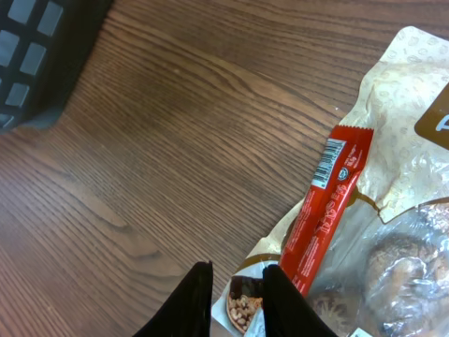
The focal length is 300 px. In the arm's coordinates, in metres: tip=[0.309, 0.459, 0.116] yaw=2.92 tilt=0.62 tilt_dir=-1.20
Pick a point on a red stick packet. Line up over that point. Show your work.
Red stick packet: pixel (342, 162)
Where the gripper would land: (299, 236)
Offset right in the picture ~ 0.026 m
Offset up in the picture ~ 0.045 m
Picture right, in the arm's axes = (cos(yaw), sin(yaw)) = (cos(2.92), sin(2.92)) = (-0.976, 0.220)
Picture up, in the arm's axes = (-sin(yaw), cos(yaw)) = (-0.220, -0.976)
Move = offset right * picture right + offset up * picture up = 0.026 * (-0.976, 0.220) + 0.045 * (-0.220, -0.976) = (-0.035, -0.038) m
Target = tip + move = (0.309, 0.459) + (-0.035, -0.038) = (0.274, 0.421) m
Length of the move = sqrt((-0.035)**2 + (-0.038)**2) = 0.052 m
Lined up already (within 0.02 m)? 0.052 >= 0.02, so no
